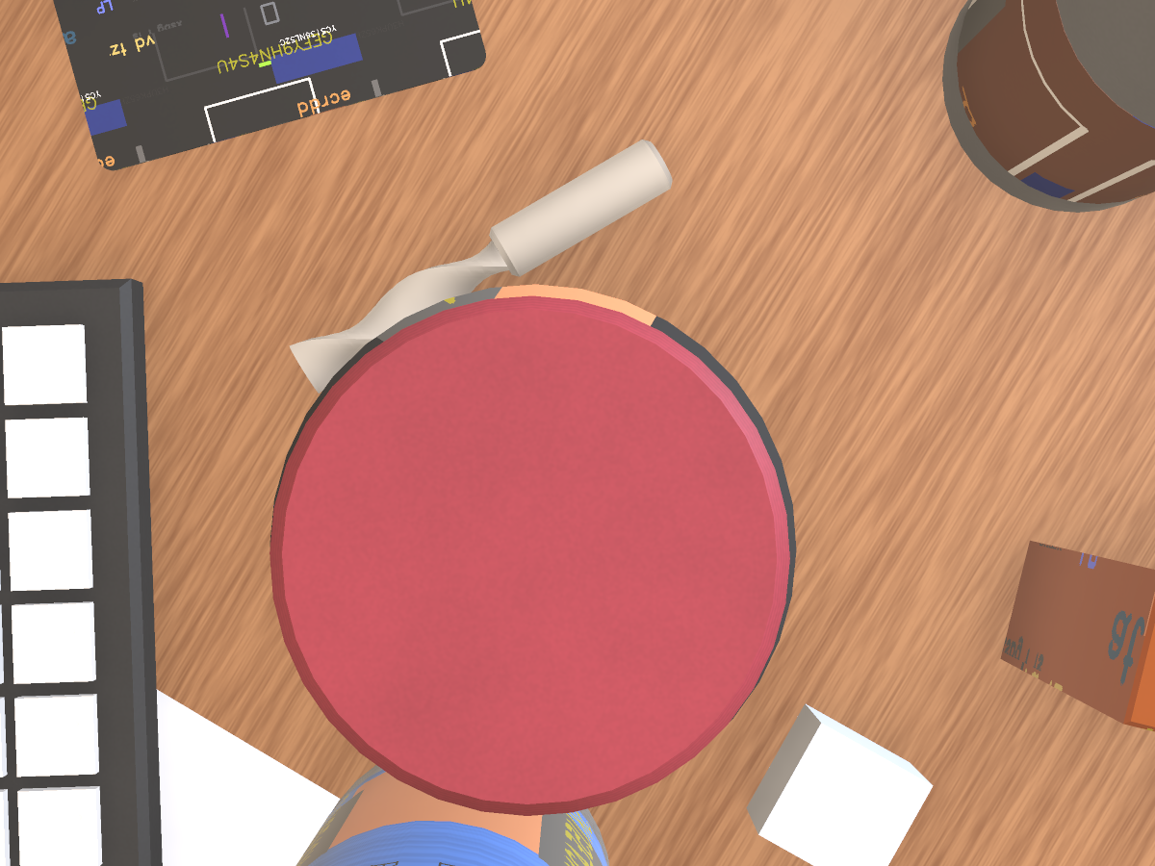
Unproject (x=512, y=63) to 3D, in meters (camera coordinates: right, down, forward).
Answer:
(-0.014, -0.079, 0.382)

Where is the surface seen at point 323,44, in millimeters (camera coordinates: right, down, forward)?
(-54, -83, 381)

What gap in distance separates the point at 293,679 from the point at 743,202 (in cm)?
14.0

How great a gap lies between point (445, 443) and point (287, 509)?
0.076 feet

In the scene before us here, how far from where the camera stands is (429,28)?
0.381 metres

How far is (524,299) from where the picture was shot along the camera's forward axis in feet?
0.796

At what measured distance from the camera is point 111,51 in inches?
15.00

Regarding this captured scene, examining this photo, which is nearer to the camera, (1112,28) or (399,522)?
(399,522)

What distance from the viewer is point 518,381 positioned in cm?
24.1

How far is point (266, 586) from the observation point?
0.382 m

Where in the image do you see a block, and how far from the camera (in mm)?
(836, 796), 356 mm

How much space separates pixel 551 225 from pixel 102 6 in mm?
108

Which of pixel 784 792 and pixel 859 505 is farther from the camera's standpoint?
pixel 859 505

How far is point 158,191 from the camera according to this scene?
15.03 inches

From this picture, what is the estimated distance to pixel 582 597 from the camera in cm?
24.1

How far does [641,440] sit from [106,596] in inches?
6.62

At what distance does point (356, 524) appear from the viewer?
0.241 metres

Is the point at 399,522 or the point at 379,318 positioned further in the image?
the point at 379,318
